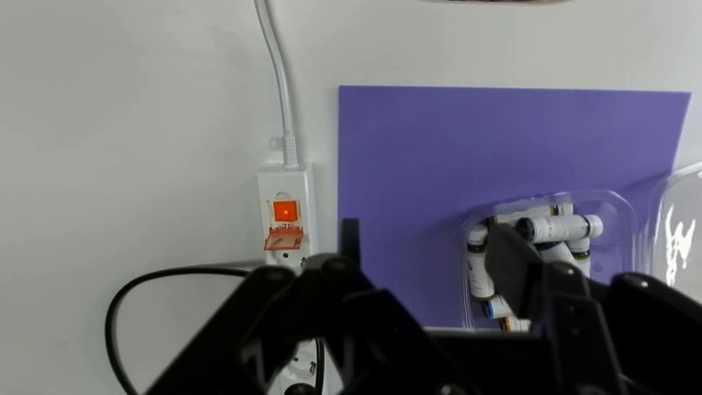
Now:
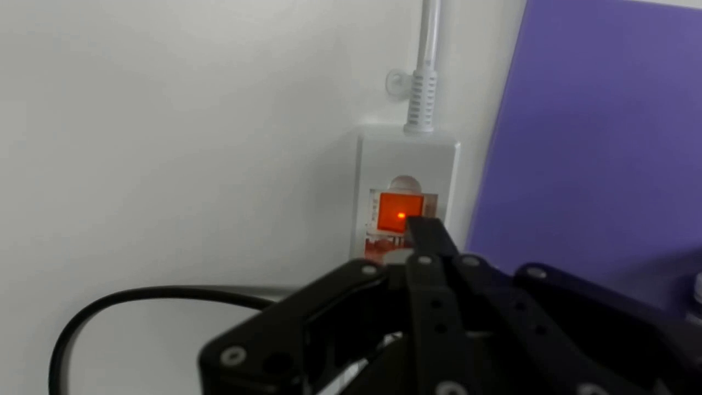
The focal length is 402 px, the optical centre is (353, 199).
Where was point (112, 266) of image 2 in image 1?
[136, 260]
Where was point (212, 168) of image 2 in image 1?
[185, 198]
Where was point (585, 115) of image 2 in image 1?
[381, 146]
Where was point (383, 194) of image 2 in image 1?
[274, 202]
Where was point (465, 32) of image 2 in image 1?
[308, 111]
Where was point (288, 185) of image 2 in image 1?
[228, 202]
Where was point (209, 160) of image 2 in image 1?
[183, 194]
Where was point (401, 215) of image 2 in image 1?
[286, 212]
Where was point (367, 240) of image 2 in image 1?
[271, 228]
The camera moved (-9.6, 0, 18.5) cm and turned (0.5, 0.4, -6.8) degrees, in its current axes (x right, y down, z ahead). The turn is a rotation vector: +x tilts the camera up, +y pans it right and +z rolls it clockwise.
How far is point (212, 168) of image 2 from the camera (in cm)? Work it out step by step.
Same point in image 1: (185, 198)
Lens distortion: small
Corrected for the turn = (185, 198) rotated by (-0.5, -0.4, 6.8) degrees = (183, 181)
Disparity in x = 183 - 212 = -29 px
Pixels from centre = 183 - 353 = -170 px
Depth = (focal length * move right - pixels from centre * move ahead) / disparity = (402 * (-9.6) - (-170) * 18.5) / (-29) = (-3859.2 - (-3145)) / (-29) = -714.2 / (-29) = 24.6 cm
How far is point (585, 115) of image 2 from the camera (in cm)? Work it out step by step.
Same point in image 1: (381, 146)
Lens distortion: small
Corrected for the turn = (381, 146) rotated by (-0.5, -0.4, 6.8) degrees = (384, 153)
Disparity in x = 384 - 585 = -201 px
Pixels from centre = 384 - 353 = 31 px
Depth = (focal length * move right - pixels from centre * move ahead) / disparity = (402 * (-9.6) - 31 * 18.5) / (-201) = (-3859.2 - 573.5) / (-201) = -4432.7 / (-201) = 22.1 cm
